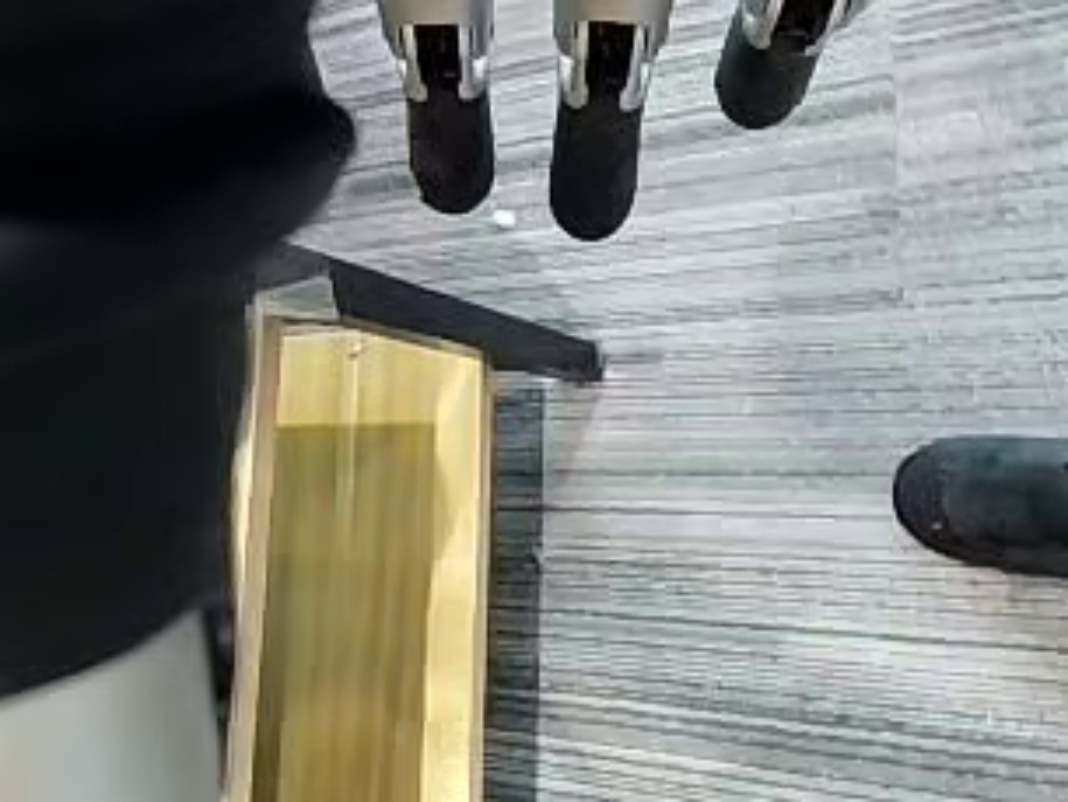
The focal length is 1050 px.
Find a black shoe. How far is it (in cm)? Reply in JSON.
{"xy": [1024, 506], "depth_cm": 49.5}
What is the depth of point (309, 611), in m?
0.574
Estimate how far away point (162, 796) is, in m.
0.064
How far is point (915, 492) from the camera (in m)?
0.533
